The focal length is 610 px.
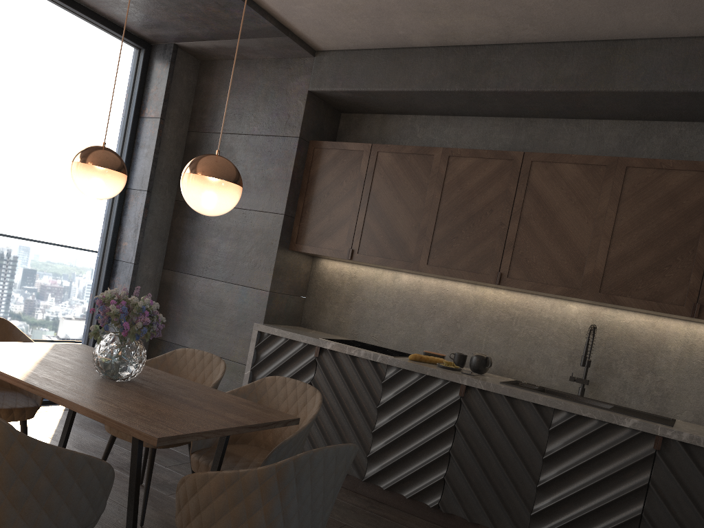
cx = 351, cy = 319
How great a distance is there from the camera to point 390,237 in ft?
14.2

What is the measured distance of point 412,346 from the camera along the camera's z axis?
4575mm

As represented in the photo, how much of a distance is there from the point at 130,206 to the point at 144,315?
9.31 ft

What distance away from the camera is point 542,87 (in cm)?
371

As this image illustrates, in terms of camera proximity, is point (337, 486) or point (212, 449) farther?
point (212, 449)

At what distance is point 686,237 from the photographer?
340 cm

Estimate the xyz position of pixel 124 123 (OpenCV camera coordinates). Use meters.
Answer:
(-1.86, -1.61, 4.98)

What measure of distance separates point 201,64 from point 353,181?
72.7 inches

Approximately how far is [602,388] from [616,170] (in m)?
1.36

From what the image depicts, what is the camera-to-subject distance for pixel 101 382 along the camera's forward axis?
8.10ft

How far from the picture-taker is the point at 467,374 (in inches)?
152

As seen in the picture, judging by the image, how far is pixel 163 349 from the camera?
5205 millimetres

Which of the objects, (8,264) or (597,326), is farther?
(8,264)

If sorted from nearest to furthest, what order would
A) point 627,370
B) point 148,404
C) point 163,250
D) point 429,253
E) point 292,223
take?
point 148,404, point 627,370, point 429,253, point 292,223, point 163,250

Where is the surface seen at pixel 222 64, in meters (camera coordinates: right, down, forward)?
(-1.08, -2.13, 5.06)

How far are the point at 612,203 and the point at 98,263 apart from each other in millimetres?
3916

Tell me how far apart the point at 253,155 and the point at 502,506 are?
10.5 feet

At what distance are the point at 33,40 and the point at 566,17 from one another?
354 cm

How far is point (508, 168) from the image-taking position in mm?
3931

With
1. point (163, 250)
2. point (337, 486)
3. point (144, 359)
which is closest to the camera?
point (337, 486)

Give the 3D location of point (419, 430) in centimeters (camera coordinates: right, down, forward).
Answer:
(43, 71, 390)

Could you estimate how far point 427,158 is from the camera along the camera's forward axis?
422cm

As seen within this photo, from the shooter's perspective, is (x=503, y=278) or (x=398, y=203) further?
(x=398, y=203)
